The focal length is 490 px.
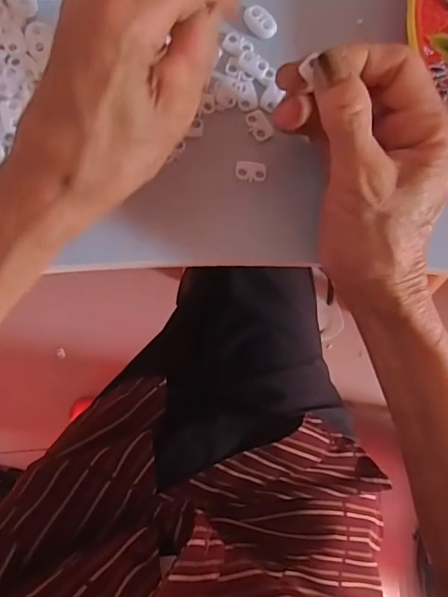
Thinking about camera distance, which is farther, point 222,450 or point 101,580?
point 222,450

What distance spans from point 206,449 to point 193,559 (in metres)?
0.096

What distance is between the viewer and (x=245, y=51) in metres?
0.292

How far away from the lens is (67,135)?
0.185m

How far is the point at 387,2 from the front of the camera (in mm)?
308

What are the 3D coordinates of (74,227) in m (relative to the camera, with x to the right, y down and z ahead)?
(-0.063, -0.030, 0.206)

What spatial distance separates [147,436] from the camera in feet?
1.196

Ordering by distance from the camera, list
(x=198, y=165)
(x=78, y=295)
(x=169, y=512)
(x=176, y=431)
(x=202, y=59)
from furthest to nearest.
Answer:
(x=78, y=295) → (x=176, y=431) → (x=169, y=512) → (x=198, y=165) → (x=202, y=59)

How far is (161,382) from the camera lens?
1.397 ft

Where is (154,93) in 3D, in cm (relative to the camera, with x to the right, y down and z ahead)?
(-2.7, -8.2, 19.3)

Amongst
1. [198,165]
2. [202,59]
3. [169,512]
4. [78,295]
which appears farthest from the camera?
[78,295]

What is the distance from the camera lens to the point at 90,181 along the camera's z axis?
190mm

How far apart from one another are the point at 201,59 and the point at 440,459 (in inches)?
9.06

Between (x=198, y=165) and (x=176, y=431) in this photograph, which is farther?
(x=176, y=431)

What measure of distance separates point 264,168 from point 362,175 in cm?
8.3

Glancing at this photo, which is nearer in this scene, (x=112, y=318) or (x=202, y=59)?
(x=202, y=59)

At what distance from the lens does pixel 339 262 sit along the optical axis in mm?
245

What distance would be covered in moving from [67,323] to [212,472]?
638 millimetres

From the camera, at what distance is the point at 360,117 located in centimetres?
21.1

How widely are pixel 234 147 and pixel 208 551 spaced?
0.247 m

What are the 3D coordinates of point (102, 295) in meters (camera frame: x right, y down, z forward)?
(-0.237, -0.006, 0.954)

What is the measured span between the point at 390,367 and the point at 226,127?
0.537ft

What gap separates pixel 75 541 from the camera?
34.2 cm
